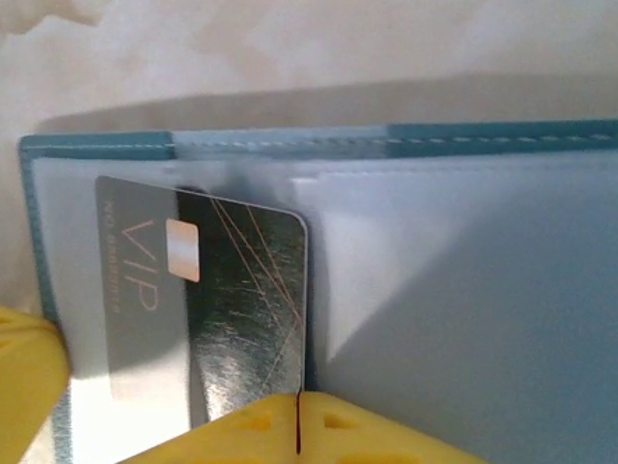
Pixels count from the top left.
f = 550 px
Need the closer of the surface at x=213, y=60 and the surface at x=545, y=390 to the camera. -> The surface at x=545, y=390.
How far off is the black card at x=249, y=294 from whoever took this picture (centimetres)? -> 9.5cm.
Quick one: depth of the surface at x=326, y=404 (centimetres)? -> 8.6cm.
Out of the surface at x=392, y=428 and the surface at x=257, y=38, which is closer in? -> The surface at x=392, y=428.
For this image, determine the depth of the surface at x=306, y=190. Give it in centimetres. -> 9.2cm.
